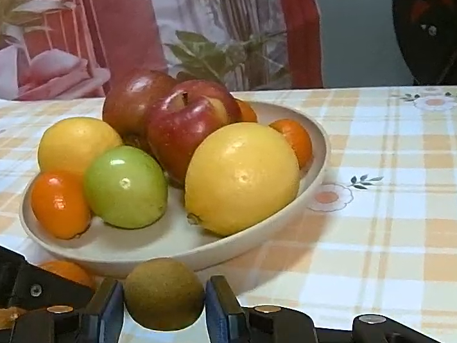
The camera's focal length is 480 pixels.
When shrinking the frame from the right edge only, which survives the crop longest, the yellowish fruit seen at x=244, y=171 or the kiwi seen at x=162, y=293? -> the kiwi
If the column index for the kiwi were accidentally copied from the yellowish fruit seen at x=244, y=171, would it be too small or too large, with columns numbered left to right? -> too large
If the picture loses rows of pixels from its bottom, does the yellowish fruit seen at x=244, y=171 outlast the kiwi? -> yes
